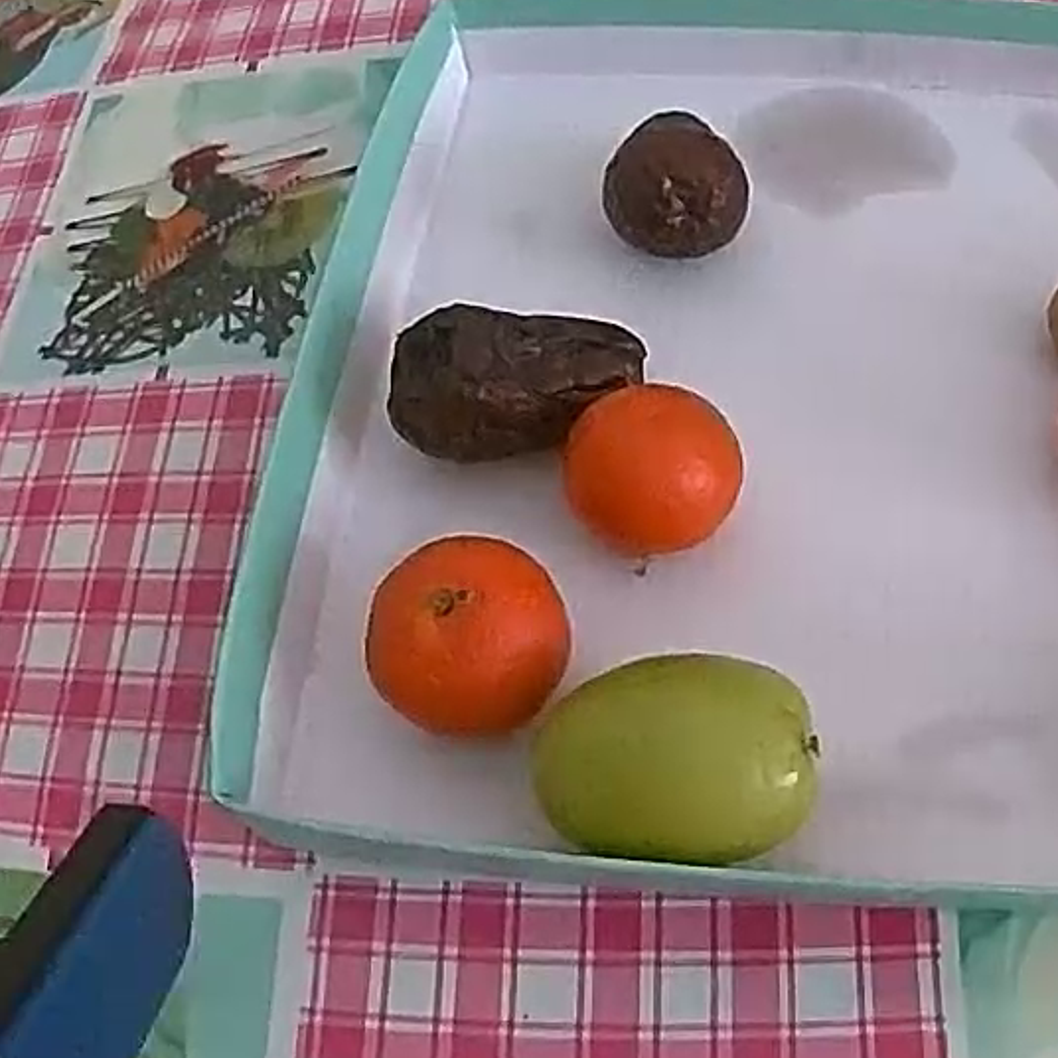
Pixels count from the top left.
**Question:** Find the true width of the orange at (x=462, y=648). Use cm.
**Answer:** Somewhere near 3.8 centimeters.

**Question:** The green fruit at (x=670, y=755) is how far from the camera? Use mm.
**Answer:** It's 201 millimeters away.

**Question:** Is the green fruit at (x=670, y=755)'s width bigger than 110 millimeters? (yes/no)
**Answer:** no

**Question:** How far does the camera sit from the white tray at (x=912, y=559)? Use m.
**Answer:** Maybe 0.250 meters.

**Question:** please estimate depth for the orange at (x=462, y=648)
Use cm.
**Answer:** 21.6 centimeters or so.

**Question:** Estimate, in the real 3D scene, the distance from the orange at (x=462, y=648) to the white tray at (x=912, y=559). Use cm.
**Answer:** Somewhere around 9.6 centimeters.

